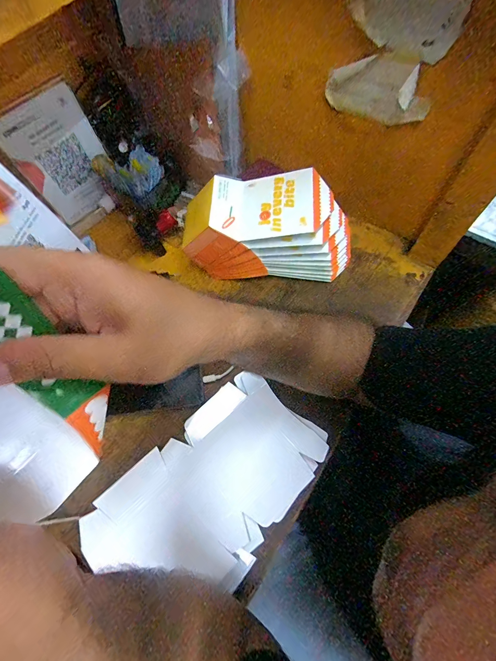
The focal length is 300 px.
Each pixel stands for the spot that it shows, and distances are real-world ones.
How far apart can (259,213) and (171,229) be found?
0.203m

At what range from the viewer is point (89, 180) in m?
0.589

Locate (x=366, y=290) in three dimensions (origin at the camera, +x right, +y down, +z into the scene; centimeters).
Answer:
(20.3, -7.0, 52.1)

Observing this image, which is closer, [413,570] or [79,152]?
[413,570]

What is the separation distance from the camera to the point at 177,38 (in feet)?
1.424

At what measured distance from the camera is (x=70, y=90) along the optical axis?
47.9cm

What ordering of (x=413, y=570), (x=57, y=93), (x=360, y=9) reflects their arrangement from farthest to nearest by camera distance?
(x=57, y=93)
(x=413, y=570)
(x=360, y=9)

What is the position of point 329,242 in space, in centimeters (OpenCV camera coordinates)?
(12.0, -13.1, 44.9)

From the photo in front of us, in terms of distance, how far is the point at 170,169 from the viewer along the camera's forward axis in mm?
571

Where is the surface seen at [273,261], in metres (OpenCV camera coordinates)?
(0.041, -0.111, 0.485)

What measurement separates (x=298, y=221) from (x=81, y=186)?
0.446 meters

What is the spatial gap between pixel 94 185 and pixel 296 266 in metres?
0.438

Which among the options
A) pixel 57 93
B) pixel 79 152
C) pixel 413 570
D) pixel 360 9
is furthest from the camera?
pixel 79 152

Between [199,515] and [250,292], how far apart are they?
353 mm

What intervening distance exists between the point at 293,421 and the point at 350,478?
15.3 cm

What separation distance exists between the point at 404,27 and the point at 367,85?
0.247ft

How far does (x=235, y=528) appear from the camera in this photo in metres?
0.394

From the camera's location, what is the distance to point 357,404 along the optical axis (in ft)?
1.662

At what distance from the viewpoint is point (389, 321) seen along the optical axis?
501 millimetres

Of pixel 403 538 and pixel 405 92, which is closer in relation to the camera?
pixel 405 92

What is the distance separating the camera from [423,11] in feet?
1.001

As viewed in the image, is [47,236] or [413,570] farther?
[413,570]

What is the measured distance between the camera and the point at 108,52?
0.505m
